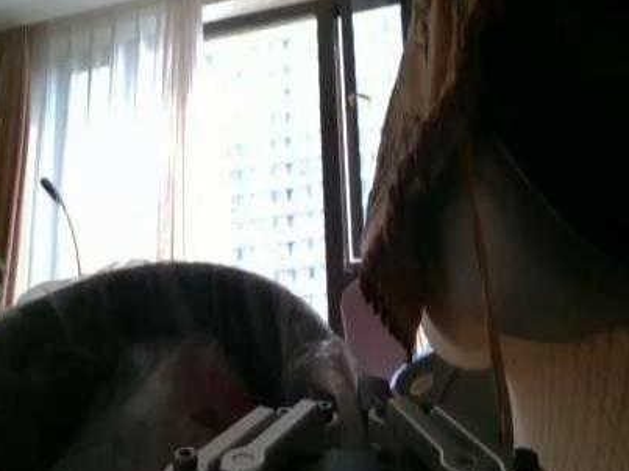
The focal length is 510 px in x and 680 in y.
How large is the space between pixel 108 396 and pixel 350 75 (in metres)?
2.724

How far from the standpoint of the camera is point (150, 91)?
313.6cm

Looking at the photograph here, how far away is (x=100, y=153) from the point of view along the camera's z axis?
3.142 metres

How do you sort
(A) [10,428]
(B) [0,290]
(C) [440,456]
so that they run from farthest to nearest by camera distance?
(B) [0,290] → (A) [10,428] → (C) [440,456]

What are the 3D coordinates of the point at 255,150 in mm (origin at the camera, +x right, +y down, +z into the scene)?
(-373, -399, 3147)

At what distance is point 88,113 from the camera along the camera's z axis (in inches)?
126.42

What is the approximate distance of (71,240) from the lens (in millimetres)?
3074

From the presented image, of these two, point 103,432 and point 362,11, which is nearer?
point 103,432

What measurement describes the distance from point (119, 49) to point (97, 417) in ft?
11.088

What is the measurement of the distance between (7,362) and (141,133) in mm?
3070

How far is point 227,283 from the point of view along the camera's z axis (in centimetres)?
25.9

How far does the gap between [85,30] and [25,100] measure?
509 millimetres

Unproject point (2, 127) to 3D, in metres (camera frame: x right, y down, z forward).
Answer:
(-1.985, -0.518, 3.170)

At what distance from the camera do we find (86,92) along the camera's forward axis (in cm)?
323.9

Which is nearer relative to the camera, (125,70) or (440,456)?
(440,456)

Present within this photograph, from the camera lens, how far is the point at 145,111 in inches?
122.77

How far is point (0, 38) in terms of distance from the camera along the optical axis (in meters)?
3.288

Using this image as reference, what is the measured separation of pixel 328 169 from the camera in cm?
304.0

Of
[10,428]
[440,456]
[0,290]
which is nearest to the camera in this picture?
[440,456]

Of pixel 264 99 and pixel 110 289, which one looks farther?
pixel 264 99

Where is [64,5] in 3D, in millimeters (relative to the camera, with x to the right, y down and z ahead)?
(-1576, -1089, 3144)

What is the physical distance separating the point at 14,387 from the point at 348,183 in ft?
8.328

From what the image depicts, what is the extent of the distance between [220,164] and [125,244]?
2.217 ft
